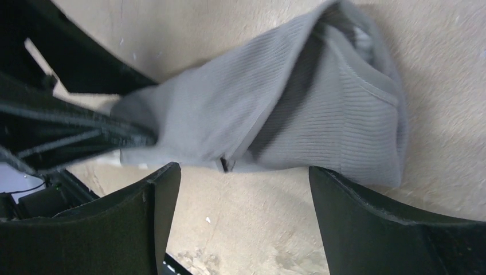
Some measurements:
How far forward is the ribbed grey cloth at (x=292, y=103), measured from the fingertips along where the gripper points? about 2.3 cm
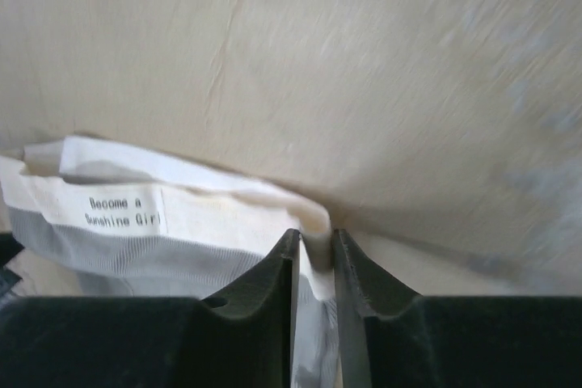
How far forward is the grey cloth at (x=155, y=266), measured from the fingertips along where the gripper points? about 2.8 cm
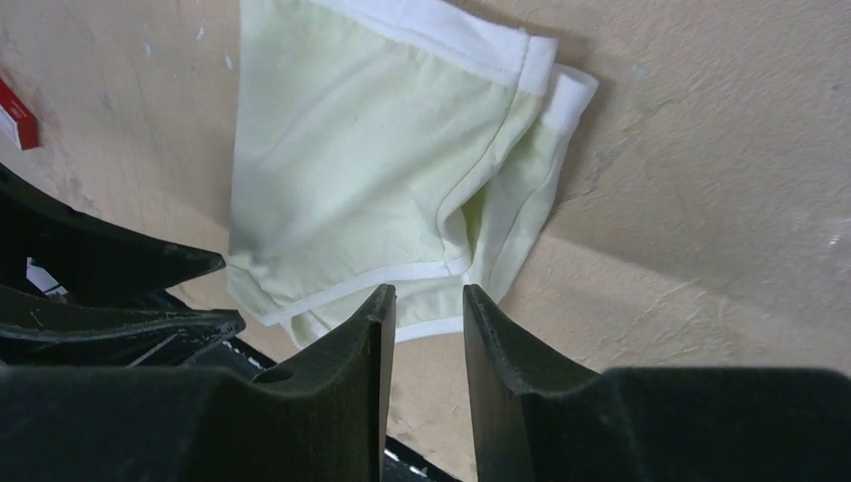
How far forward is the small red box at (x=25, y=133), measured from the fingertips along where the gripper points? about 23.8 cm
